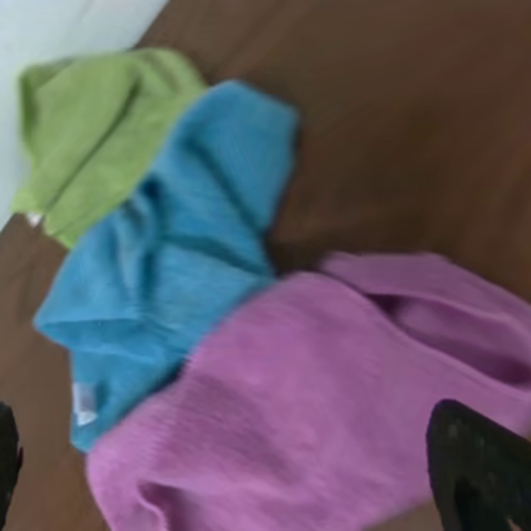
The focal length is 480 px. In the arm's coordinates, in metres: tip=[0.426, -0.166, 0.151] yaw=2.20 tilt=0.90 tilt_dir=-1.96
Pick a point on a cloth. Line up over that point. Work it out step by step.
Cloth: pixel (165, 266)
Where the gripper would land: (386, 425)
Error right in the picture: about -0.102 m
Error up in the picture: about 0.081 m
Picture right, in the arm's axes = (cos(yaw), sin(yaw)) = (cos(2.20), sin(2.20)) = (-0.589, 0.808)
Picture up, in the arm's axes = (-sin(yaw), cos(yaw)) = (-0.808, -0.589)
Move = error right * picture right + error up * picture up = -0.102 * (-0.589, 0.808) + 0.081 * (-0.808, -0.589) = (-0.005, -0.130) m
Goal = tip + move = (0.426, -0.166) + (-0.005, -0.130) = (0.421, -0.296) m
Length of the move = sqrt((-0.005)^2 + (-0.130)^2) = 0.130 m
Already lined up (within 0.02 m)? 0.130 >= 0.02, so no
